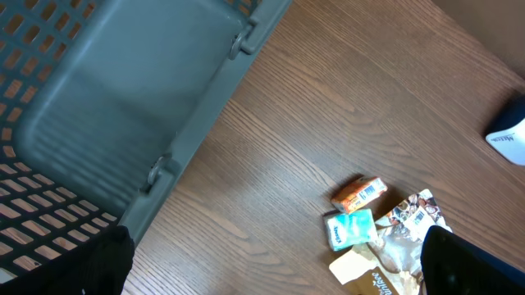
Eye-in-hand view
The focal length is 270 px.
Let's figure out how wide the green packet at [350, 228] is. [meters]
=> 0.049 meters
